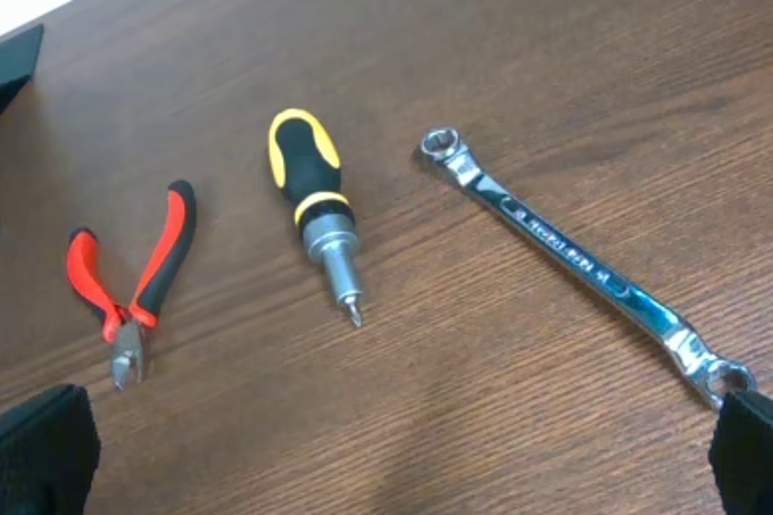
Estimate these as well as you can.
1. Give me the range from the camera to the orange-handled pliers. (Unit: inches) Just the number.
11.5
2. Let's figure out how wide the screwdriver is. (Unit: inches) Just the number.
0.9
3. which of the wrench and the screwdriver does the camera see from farther away
screwdriver
4. Measure the screwdriver at (304, 159) to the orange-handled pliers at (127, 319), straight line. (Unit: inches) Just the number.
4.3
